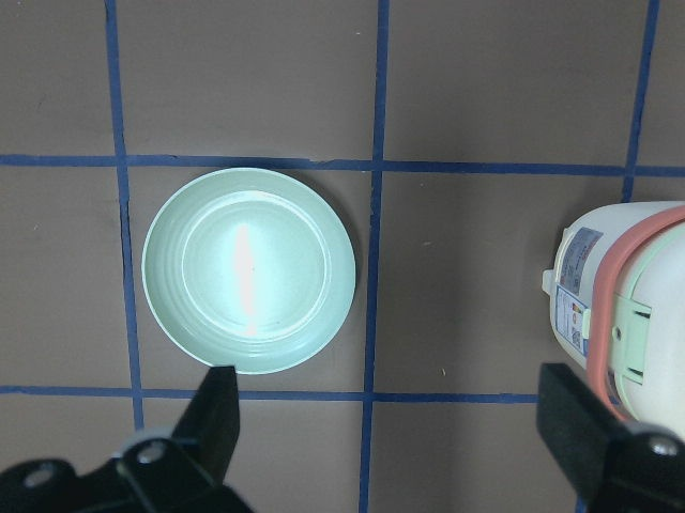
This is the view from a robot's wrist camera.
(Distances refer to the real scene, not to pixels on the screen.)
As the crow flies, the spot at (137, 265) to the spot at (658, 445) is 468 mm.
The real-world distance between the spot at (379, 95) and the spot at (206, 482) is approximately 422 mm.
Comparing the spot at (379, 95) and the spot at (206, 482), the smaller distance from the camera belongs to the spot at (206, 482).
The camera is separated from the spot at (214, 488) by 93 mm.
